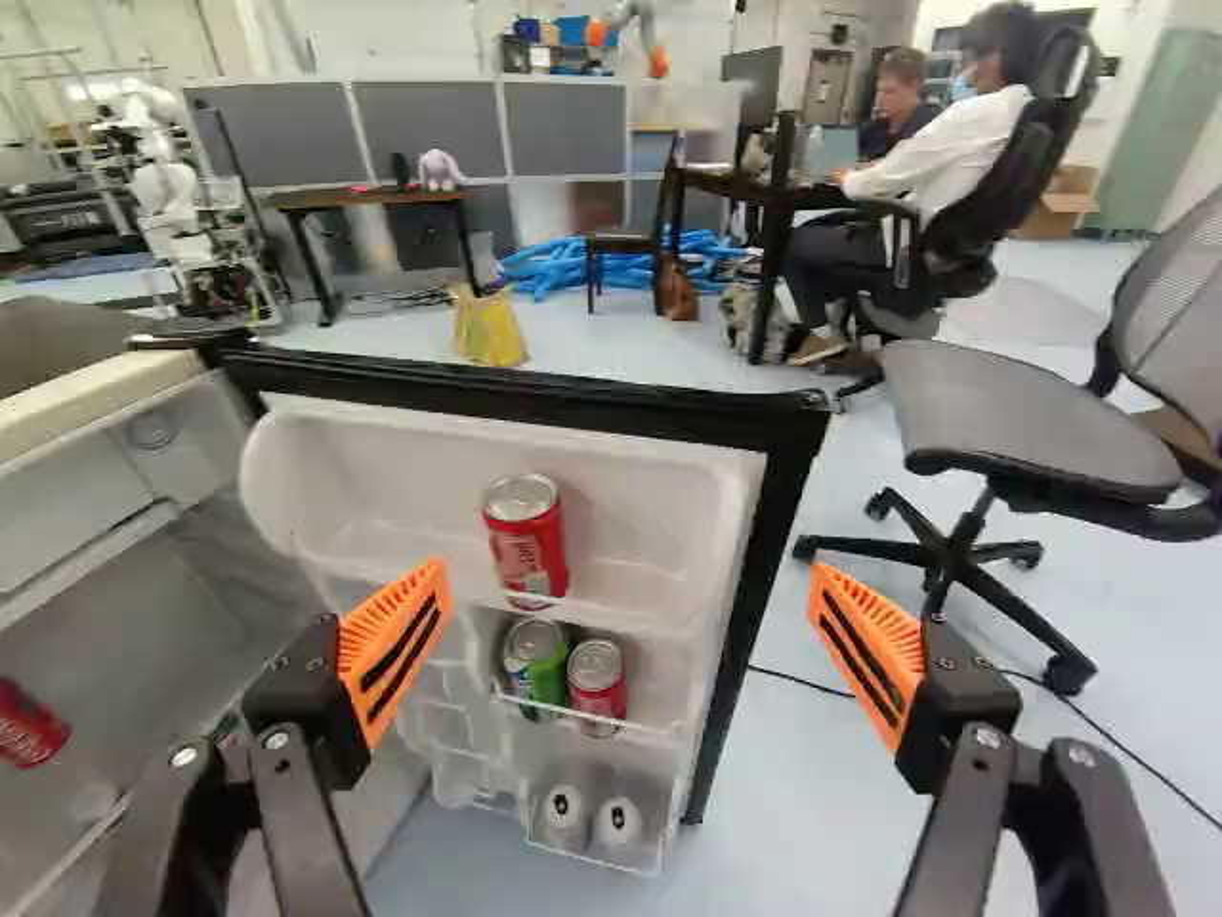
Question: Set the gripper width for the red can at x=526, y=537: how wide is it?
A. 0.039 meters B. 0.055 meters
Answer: B

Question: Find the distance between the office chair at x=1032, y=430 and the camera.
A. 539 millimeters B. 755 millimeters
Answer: B

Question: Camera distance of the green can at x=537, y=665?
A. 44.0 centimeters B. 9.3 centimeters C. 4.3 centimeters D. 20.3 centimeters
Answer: A

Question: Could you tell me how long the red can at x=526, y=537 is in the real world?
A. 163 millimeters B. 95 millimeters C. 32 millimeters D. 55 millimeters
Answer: B

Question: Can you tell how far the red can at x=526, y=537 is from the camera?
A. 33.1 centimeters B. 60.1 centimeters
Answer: A

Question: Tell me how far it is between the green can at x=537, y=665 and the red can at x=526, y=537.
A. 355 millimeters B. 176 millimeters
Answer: B

